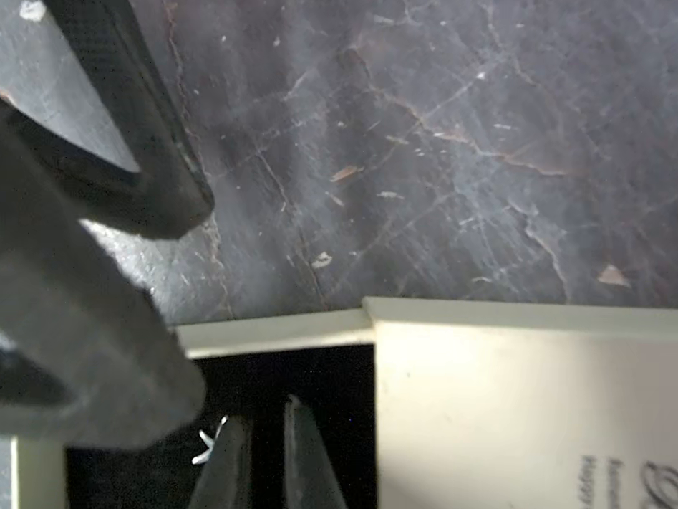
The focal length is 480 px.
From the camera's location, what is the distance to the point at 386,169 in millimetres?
125

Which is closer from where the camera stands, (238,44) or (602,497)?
(602,497)

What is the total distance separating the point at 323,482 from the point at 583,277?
0.08 metres

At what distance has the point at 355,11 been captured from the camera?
123mm

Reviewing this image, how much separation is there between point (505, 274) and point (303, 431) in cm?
6.4

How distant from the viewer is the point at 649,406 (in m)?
0.10

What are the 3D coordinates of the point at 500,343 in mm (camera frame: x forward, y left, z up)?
(95, -28, -14)

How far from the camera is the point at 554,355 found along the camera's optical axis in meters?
0.10

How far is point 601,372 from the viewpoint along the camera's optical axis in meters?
0.10

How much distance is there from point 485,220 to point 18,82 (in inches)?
5.20

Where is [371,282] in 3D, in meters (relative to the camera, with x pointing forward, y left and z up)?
(0.126, -0.007, -0.006)

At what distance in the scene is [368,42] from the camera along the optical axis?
12.4 cm

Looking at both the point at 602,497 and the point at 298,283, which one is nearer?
the point at 602,497

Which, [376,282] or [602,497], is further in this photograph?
[376,282]

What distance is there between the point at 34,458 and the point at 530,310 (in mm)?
119

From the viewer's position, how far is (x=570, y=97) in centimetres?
12.6

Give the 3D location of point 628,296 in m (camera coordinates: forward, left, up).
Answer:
(0.128, -0.066, -0.008)

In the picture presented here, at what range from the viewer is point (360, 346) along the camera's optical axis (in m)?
0.12

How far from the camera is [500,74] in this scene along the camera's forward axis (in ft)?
0.41

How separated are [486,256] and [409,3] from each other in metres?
0.06
